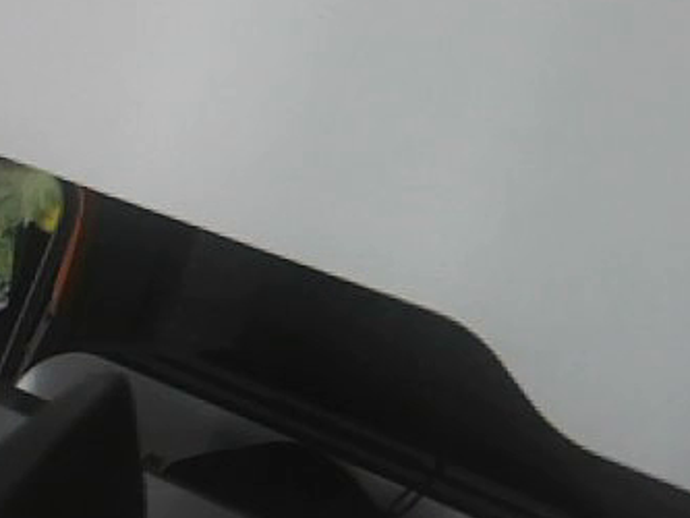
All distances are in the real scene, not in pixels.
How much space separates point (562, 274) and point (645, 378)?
42 millimetres

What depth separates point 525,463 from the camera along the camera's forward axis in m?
0.345

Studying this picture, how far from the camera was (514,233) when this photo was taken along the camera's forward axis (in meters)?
0.345

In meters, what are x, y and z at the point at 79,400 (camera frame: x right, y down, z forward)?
(-0.027, 0.015, 0.114)

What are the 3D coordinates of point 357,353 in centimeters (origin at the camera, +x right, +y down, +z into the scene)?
(0.5, 3.4, 37.9)

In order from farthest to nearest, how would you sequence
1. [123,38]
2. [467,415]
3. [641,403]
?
[123,38], [467,415], [641,403]

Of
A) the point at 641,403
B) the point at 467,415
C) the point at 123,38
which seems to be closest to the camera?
the point at 641,403

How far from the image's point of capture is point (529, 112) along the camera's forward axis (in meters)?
0.345

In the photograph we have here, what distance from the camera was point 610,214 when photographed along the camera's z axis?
334 millimetres

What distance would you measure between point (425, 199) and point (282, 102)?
66 mm

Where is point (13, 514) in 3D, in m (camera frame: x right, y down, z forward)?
(-0.028, 0.021, 0.094)

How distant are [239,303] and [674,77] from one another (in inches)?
7.04

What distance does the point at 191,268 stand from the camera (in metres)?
0.404

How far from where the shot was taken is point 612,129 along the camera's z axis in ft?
1.099

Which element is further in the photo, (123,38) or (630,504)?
(123,38)

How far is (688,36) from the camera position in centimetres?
32.8

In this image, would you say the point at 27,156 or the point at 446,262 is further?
the point at 27,156

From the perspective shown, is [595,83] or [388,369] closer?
[595,83]

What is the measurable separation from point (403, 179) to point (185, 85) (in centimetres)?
9.4

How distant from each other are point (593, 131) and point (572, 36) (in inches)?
1.33

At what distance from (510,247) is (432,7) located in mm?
90

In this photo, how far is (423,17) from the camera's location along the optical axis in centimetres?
36.0

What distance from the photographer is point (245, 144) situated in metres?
0.382
